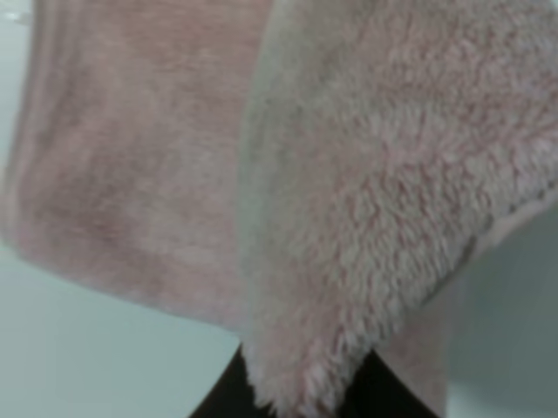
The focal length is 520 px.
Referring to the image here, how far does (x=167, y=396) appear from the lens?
27.2 centimetres

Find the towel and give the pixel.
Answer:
(375,174)

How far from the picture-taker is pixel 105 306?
0.263m
